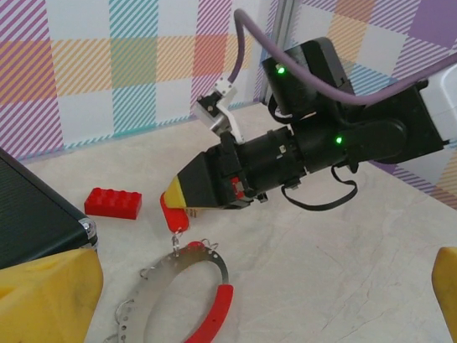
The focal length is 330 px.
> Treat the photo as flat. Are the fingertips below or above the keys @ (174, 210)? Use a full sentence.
The fingertips appear below the keys @ (174, 210) in the photo.
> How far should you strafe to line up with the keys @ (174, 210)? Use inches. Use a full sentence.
To line the gripper up with the keys @ (174, 210), it needs to move 4 in to the left.
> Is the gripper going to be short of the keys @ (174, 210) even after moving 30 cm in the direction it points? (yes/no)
no
